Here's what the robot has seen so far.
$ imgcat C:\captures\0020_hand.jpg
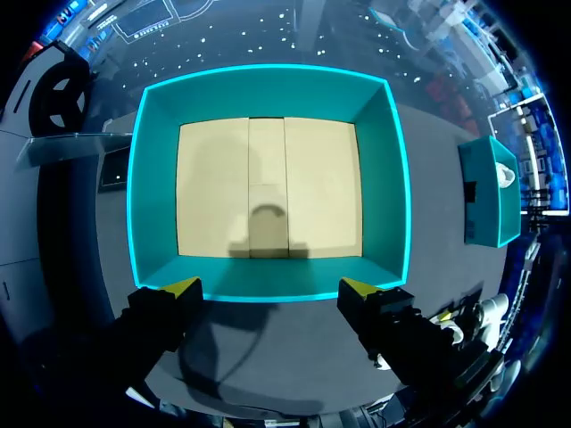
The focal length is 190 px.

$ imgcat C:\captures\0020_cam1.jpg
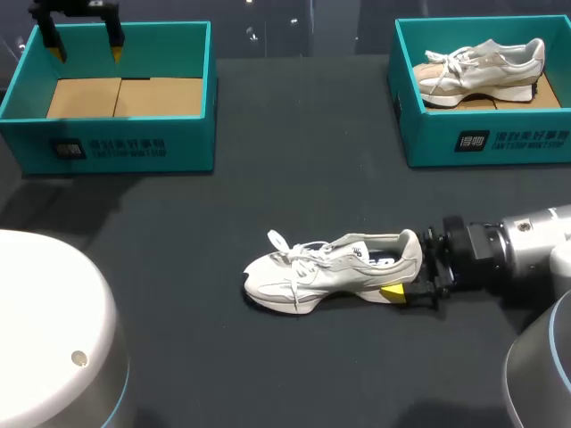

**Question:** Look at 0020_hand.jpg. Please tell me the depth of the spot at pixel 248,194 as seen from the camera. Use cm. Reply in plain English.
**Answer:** 32.8 centimeters, roughly.

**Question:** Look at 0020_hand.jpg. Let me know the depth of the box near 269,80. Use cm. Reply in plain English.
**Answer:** About 22.0 centimeters.

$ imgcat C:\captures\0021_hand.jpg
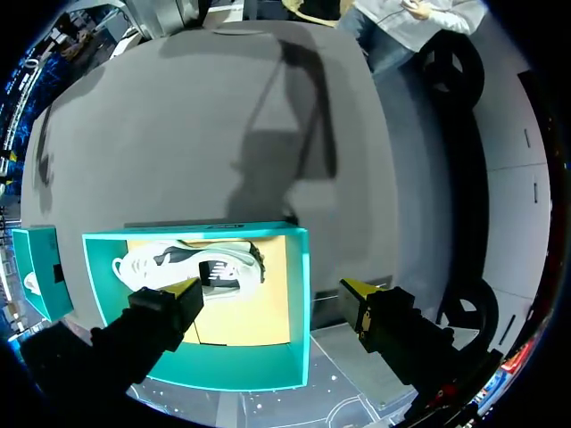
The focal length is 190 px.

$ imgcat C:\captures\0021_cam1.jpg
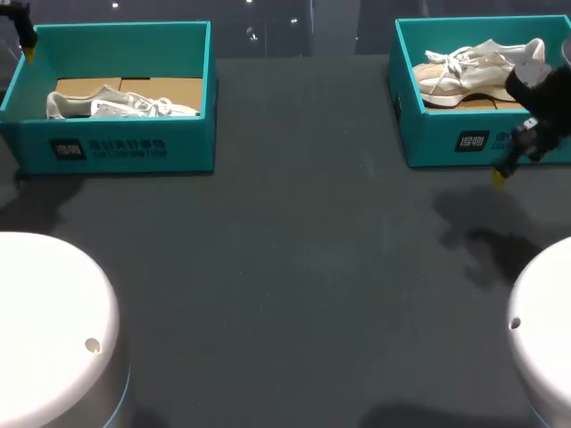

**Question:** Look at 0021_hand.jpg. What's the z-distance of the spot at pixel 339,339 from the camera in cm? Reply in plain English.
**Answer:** Estimated at 38.1 centimeters.

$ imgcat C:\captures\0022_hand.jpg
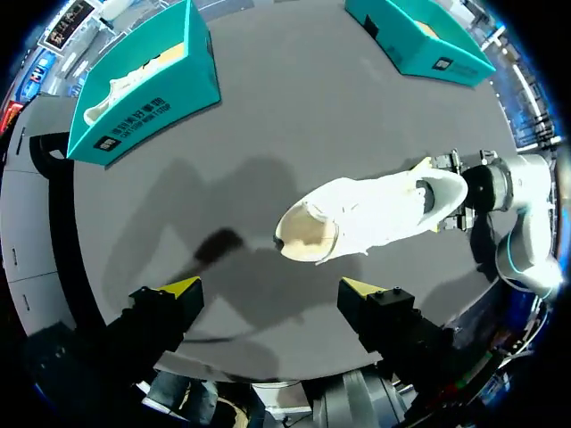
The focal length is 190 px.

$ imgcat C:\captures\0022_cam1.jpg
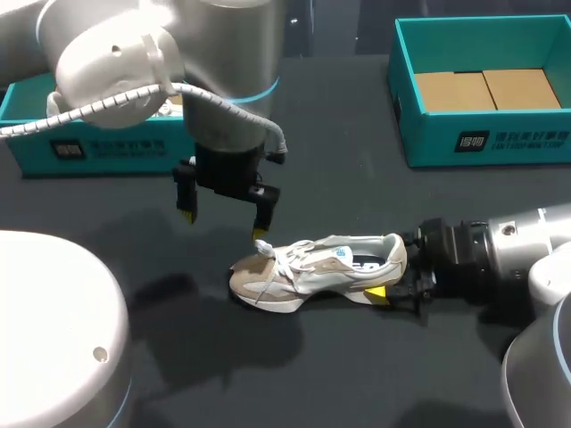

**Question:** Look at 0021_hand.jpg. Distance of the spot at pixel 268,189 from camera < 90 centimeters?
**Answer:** yes

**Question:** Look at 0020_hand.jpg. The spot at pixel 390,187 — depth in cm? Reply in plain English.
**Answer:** The depth is 24.0 centimeters.

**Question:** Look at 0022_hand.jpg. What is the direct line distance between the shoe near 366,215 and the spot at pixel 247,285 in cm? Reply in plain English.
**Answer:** Around 22.2 centimeters.

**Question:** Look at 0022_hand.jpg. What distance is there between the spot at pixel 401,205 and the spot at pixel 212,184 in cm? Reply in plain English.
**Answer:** Close to 28.7 centimeters.

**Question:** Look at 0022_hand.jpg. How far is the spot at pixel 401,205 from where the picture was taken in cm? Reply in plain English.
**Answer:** Its depth is about 19.2 centimeters.

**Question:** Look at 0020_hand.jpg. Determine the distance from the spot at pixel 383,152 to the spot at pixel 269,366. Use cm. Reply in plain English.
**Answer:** approx 50.1 centimeters

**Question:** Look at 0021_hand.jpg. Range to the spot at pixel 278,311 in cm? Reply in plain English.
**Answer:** Roughly 36.3 centimeters.

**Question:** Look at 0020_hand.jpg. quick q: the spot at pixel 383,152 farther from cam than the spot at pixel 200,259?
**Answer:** no

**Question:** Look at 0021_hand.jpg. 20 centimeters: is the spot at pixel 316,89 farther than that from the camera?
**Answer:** yes

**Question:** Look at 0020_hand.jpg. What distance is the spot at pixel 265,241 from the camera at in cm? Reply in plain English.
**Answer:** Roughly 32.9 centimeters.

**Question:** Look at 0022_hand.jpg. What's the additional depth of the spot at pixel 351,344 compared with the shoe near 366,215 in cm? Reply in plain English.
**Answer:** Roughly 8.8 centimeters.

